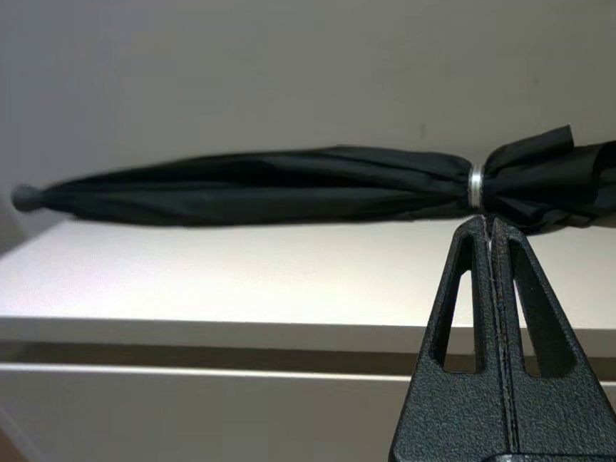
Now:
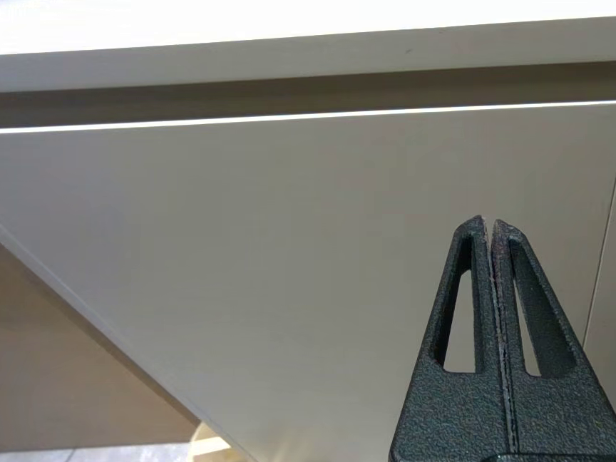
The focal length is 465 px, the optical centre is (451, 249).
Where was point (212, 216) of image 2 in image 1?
[233, 441]
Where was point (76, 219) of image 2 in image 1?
[101, 435]
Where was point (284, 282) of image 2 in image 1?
out of view
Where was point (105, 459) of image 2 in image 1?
out of view
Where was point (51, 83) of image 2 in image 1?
[118, 336]
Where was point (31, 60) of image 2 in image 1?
[107, 321]
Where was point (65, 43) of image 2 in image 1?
[139, 305]
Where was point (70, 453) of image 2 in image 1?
out of view
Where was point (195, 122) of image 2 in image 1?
[236, 372]
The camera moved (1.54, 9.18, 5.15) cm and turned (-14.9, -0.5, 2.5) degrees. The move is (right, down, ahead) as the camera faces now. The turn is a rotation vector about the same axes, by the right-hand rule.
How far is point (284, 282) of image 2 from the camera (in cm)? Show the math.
Same point in image 1: out of view, so can't triangulate
Depth by eye ~ 42.9 cm
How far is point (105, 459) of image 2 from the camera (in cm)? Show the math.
Same point in image 1: out of view, so can't triangulate
Depth by eye ~ 103.3 cm
